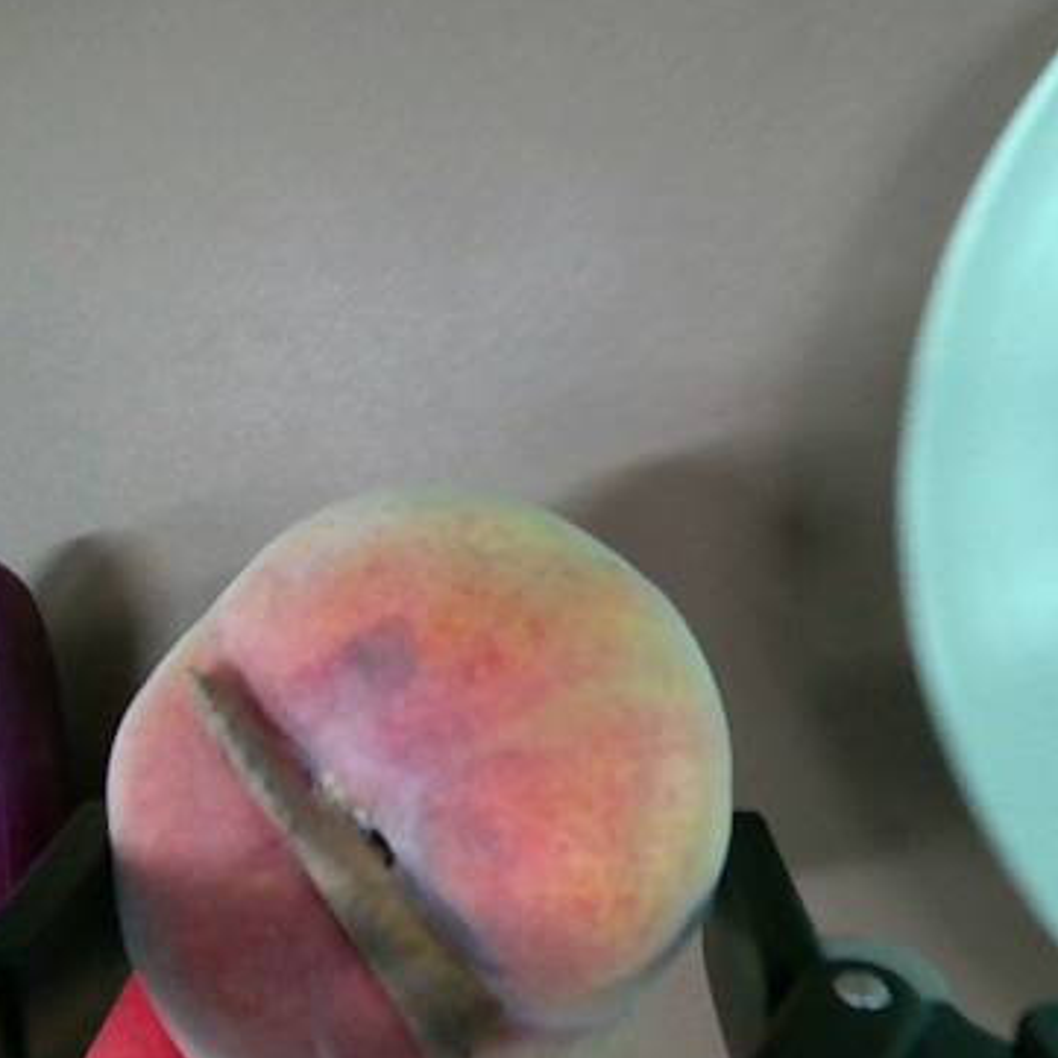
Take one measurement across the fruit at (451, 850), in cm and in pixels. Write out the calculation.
Real size ~ 6.7 cm
Edge pixels: (171, 652), (643, 986)
Size in pixels = sqrt((643 - 171)**2 + (986 - 652)**2) = 578 px
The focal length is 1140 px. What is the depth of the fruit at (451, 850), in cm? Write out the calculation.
Depth = focal length * real size / size in pixels = 1140 * 6.7 / 578 = 13.2 cm
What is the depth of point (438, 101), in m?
0.227
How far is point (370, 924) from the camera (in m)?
0.117
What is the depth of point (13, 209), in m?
0.251
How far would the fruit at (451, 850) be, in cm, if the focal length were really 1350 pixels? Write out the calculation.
Depth = focal length * real size / size in pixels = 1350 * 6.7 / 578 = 15.6 cm
